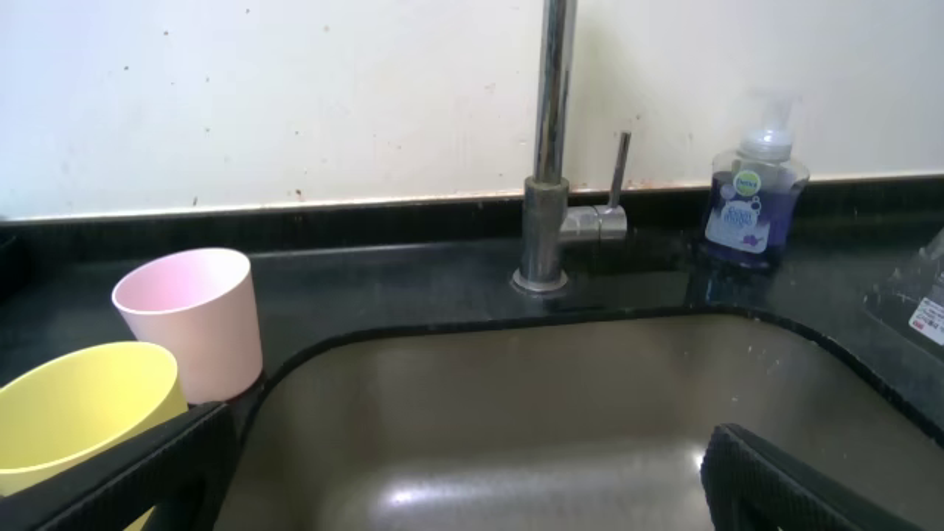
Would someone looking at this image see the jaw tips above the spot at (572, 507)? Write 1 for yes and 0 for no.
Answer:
1
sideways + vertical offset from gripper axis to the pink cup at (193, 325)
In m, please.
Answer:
0.163 m left and 0.084 m down
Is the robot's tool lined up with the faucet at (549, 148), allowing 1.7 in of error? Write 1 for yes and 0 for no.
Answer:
0
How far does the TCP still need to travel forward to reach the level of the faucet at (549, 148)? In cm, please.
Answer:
32.1 cm
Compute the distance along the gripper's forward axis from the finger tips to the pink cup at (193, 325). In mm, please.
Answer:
157 mm
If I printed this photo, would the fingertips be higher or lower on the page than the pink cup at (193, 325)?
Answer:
lower
